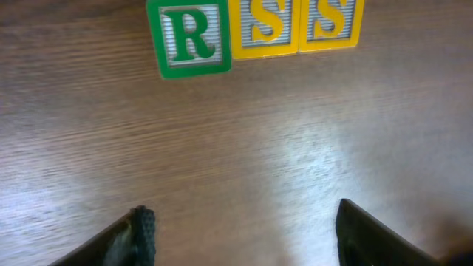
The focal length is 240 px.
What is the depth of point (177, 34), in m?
0.094
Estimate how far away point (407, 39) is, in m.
0.152
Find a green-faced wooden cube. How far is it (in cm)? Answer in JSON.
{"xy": [189, 23], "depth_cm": 9.3}
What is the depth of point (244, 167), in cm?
16.6
